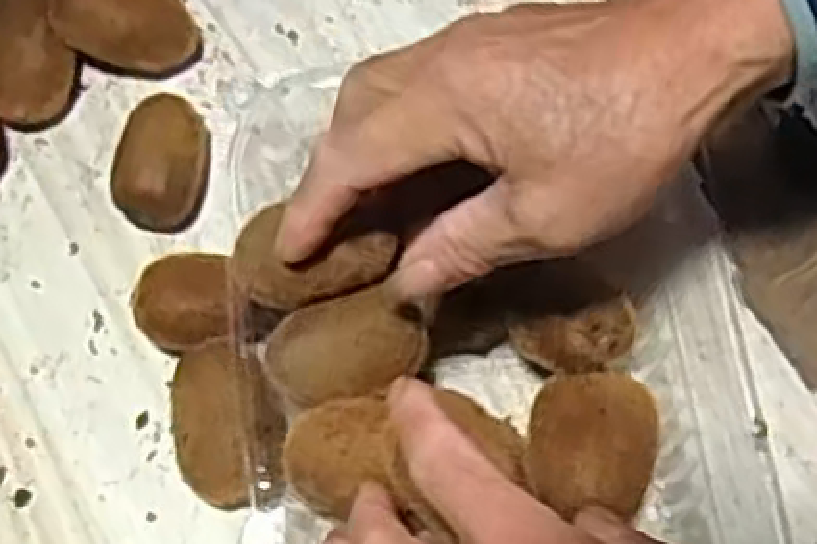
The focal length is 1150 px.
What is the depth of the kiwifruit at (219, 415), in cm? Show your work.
Edge pixels: (228, 338), (228, 513)
Physical size ≈ 7.0 cm
Size in pixels = 513 - 338 = 175 px
Distance = focal length · physical size / size in pixels = 1150 · 7.0 / 175 = 46.0 cm
